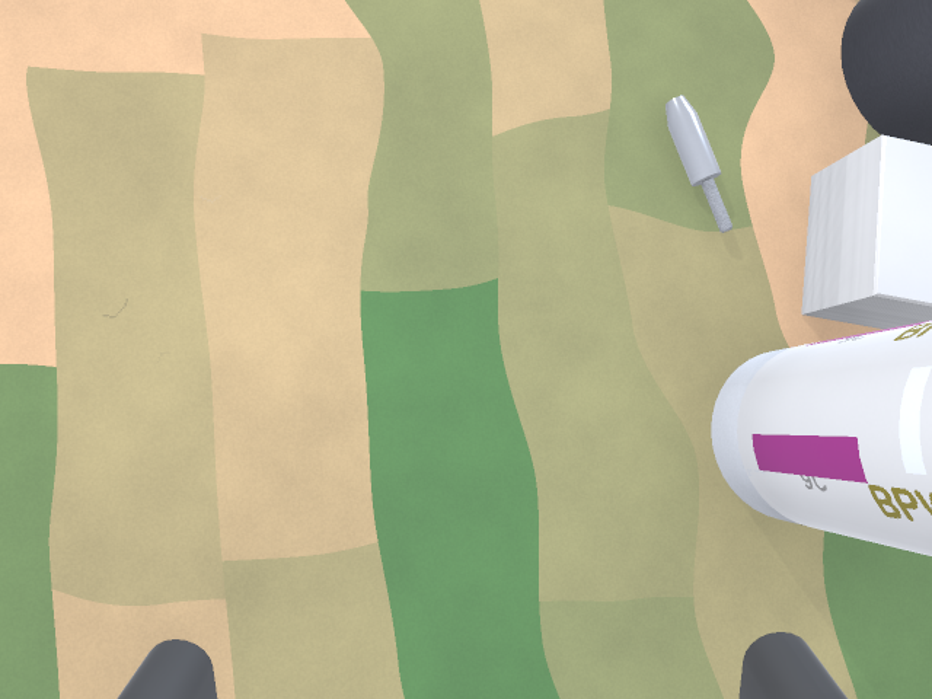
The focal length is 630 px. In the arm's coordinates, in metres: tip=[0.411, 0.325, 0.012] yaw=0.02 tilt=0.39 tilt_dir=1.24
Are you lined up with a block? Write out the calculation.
Block: pixel (871, 236)
Going straight down, the gripper lands at: (442, 586)
Error right in the picture: about 0.123 m
Error up in the picture: about 0.099 m
Picture right, in the arm's axes = (cos(yaw), sin(yaw)) = (cos(0.02), sin(0.02)) = (1.000, 0.020)
Picture up, in the arm's axes = (-sin(yaw), cos(yaw)) = (-0.020, 1.000)
Move = error right * picture right + error up * picture up = 0.123 * (1.000, 0.020) + 0.099 * (-0.020, 1.000) = (0.121, 0.101) m
New position = tip + move = (0.411, 0.325) + (0.121, 0.101) = (0.532, 0.426) m
Distance to move = sqrt(0.121^2 + 0.101^2) = 0.158 m
Lined up (within 0.02 m)? 0.158 >= 0.02, so no
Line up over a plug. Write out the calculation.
Plug: pixel (696, 155)
Going straight down, the gripper lands at: (442, 586)
Error right in the picture: about 0.083 m
Error up in the picture: about 0.130 m
Picture right, in the arm's axes = (cos(yaw), sin(yaw)) = (cos(0.02), sin(0.02)) = (1.000, 0.020)
Picture up, in the arm's axes = (-sin(yaw), cos(yaw)) = (-0.020, 1.000)
Move = error right * picture right + error up * picture up = 0.083 * (1.000, 0.020) + 0.130 * (-0.020, 1.000) = (0.080, 0.132) m
New position = tip + move = (0.411, 0.325) + (0.080, 0.132) = (0.491, 0.457) m
Distance to move = sqrt(0.080^2 + 0.132^2) = 0.154 m
Lined up before the move (within 0.02 m)? 0.154 >= 0.02, so no
